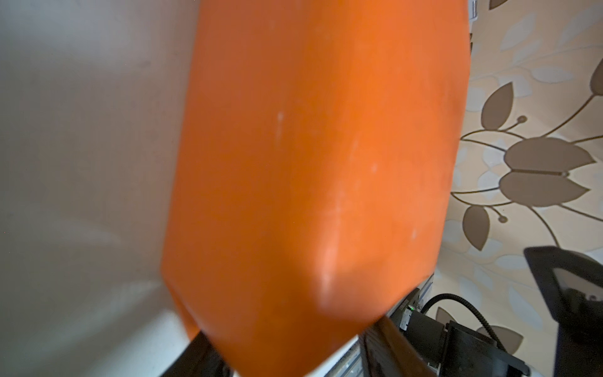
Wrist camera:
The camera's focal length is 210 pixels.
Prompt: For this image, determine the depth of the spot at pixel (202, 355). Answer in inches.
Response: Around 2.5 inches.

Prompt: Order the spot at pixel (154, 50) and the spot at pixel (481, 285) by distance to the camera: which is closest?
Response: The spot at pixel (154, 50).

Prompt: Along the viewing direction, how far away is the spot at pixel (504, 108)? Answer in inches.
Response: Around 20.8 inches.

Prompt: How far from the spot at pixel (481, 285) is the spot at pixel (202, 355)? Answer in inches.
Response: Around 29.1 inches.

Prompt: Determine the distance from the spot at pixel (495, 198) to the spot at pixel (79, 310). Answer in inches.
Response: Around 29.2 inches.

